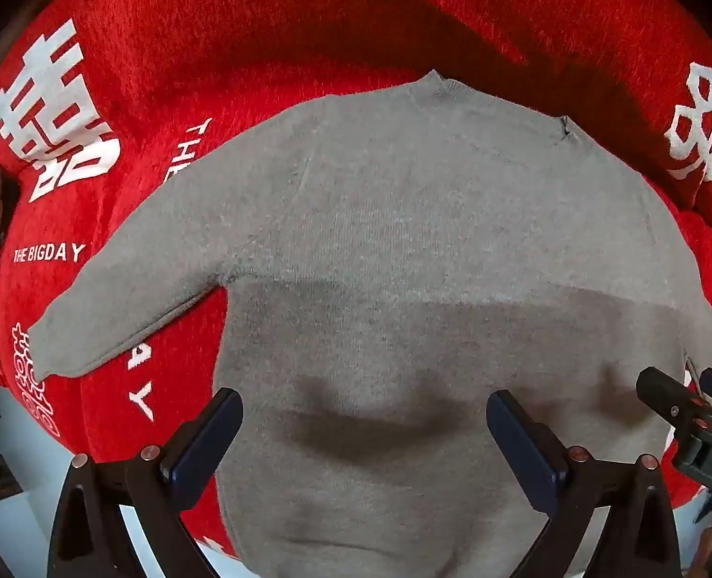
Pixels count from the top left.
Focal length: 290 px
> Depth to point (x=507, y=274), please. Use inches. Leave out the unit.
7.0
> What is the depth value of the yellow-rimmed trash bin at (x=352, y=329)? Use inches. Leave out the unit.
can't see any yellow-rimmed trash bin
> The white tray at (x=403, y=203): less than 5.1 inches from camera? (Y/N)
white tray not found
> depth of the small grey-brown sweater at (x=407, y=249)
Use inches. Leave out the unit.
7.2
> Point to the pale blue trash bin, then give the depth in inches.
no pale blue trash bin in this image
